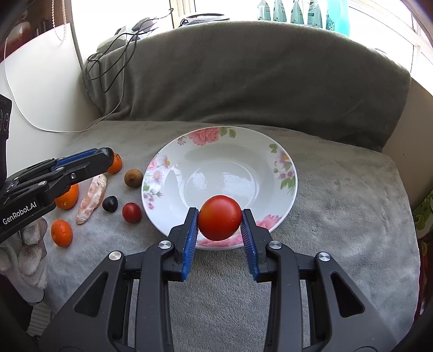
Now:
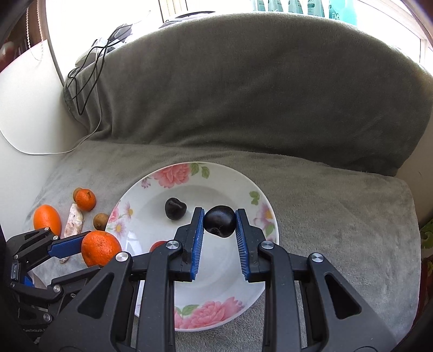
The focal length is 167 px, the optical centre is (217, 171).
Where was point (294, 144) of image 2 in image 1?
[297, 122]
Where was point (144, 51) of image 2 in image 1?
[179, 40]
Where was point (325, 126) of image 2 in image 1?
[320, 107]
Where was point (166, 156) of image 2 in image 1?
[192, 127]
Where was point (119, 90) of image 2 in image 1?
[148, 72]
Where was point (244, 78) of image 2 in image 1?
[261, 68]
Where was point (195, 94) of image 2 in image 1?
[220, 79]
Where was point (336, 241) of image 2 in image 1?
[336, 186]
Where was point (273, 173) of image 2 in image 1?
[282, 140]
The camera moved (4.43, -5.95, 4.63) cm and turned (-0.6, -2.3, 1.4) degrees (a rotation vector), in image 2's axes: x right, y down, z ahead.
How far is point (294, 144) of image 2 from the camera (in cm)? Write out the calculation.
Match in image 1: (297, 122)
Lens distortion: too large to triangulate
Estimated depth ≈ 22.3 cm
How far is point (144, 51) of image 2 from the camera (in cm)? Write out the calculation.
Match in image 1: (179, 40)
Lens distortion: too large to triangulate
Estimated depth ≈ 18.5 cm
